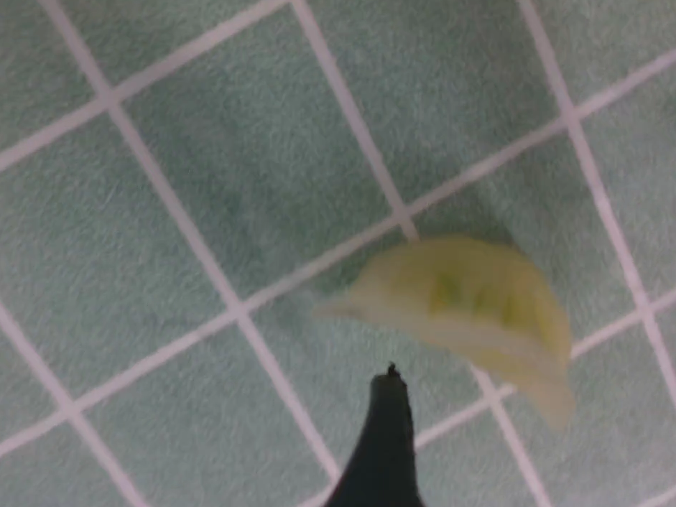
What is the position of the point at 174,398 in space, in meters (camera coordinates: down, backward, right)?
(0.032, -0.141, -0.036)

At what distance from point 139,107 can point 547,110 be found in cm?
8.5

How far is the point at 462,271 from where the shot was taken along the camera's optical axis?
0.453ft

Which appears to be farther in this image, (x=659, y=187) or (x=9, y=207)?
(x=659, y=187)

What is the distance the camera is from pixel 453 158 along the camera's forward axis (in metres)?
0.141

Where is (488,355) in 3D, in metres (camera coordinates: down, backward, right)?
(0.022, -0.142, 0.032)

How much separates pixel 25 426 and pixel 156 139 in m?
0.067

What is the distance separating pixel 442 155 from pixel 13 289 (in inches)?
3.66

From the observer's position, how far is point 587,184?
0.149 metres

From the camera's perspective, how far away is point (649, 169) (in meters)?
0.151

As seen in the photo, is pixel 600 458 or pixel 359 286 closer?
pixel 359 286

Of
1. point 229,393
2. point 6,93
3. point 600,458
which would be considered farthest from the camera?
point 600,458

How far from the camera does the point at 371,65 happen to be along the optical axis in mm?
134

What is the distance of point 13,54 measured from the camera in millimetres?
121

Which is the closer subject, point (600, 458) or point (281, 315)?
point (281, 315)

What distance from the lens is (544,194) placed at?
0.484 ft

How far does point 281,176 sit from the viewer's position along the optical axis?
135 millimetres

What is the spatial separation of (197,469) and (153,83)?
0.084 metres

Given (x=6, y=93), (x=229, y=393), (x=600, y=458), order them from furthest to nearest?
(x=600, y=458), (x=229, y=393), (x=6, y=93)

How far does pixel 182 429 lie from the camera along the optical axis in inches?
5.62

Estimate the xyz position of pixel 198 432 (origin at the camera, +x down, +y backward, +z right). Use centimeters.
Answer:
(4.0, -14.4, -3.1)

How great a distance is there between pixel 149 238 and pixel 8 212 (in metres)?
0.027

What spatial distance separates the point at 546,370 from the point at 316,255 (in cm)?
5.8
